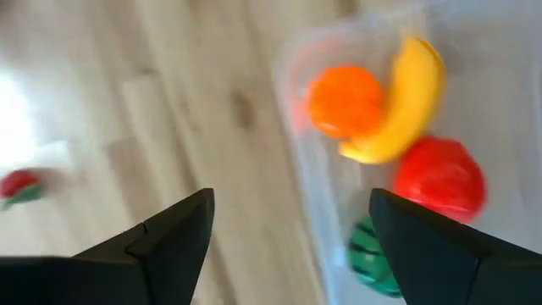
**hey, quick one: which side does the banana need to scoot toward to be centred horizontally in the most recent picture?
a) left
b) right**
a)

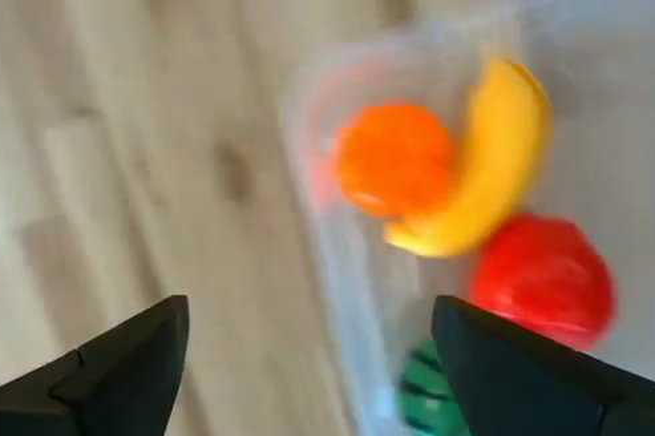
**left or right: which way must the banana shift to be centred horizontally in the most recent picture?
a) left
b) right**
a)

